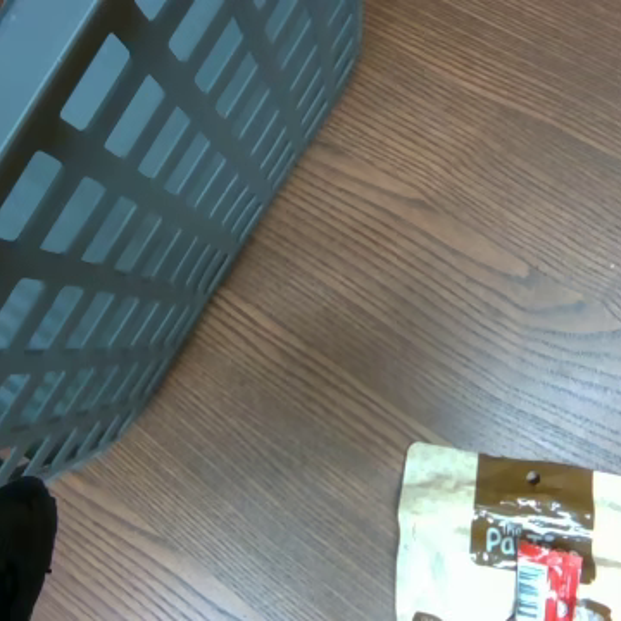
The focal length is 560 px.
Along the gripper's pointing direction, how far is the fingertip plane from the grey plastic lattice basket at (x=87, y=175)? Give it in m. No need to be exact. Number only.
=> 0.10
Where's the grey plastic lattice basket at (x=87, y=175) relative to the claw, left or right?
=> left
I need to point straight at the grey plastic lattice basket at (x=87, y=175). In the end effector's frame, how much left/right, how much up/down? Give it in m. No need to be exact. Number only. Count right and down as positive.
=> -0.08, -0.04
